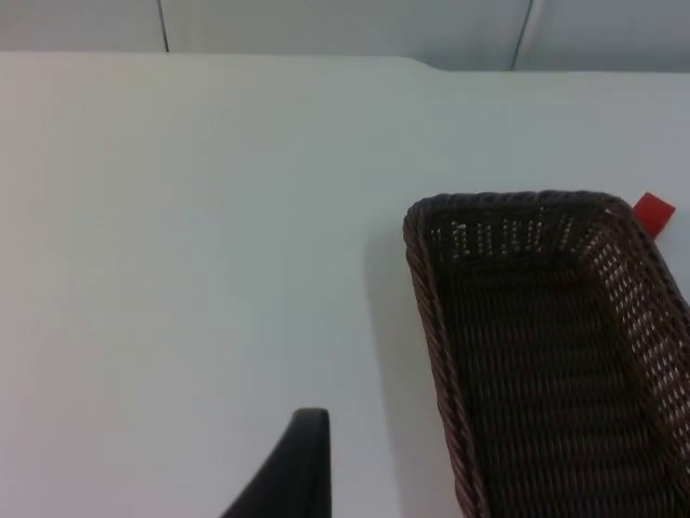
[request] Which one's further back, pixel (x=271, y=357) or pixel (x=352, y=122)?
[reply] pixel (x=352, y=122)
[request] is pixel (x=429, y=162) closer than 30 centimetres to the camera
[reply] Nope.
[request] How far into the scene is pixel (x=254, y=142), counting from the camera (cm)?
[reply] 64
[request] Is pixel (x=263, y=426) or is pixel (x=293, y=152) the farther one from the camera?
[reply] pixel (x=293, y=152)
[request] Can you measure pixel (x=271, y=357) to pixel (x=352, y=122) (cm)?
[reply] 29
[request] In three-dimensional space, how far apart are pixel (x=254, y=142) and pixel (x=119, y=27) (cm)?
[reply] 22
